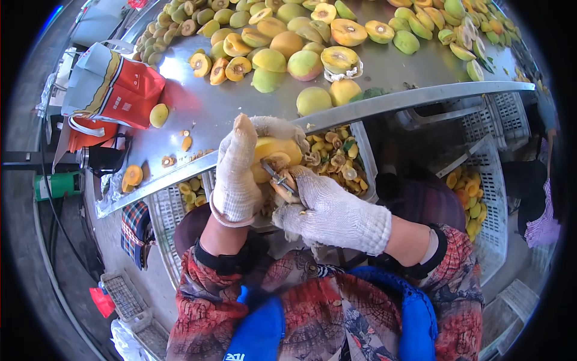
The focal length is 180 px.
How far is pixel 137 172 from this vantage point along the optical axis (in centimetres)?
40.0

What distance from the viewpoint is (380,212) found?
166mm

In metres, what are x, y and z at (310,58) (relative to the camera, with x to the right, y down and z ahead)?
(0.045, -0.206, 0.263)

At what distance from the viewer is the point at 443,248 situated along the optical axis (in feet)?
0.477

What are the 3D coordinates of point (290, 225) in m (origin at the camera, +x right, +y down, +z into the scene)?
(0.006, 0.049, 0.189)

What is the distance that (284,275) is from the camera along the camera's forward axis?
342mm

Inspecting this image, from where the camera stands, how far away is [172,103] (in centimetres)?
41.4

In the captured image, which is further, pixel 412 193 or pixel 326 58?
pixel 412 193

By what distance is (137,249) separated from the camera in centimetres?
64.8

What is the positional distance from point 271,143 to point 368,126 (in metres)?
0.523

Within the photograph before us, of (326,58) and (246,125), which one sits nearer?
(246,125)

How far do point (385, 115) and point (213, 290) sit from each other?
68.7cm

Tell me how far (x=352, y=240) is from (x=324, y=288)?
12.2 centimetres

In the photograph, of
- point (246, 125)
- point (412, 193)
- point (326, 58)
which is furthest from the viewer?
point (412, 193)

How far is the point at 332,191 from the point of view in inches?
6.98

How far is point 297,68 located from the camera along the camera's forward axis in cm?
27.5

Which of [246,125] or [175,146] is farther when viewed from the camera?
[175,146]

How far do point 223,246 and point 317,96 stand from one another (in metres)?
0.263

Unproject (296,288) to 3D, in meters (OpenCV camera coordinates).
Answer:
(0.018, 0.166, 0.244)

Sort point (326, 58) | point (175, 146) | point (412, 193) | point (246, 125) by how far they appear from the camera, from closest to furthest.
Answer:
point (246, 125) < point (326, 58) < point (412, 193) < point (175, 146)

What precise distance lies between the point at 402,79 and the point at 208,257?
439 millimetres

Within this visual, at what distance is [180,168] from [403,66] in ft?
1.594

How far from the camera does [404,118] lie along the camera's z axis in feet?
1.400
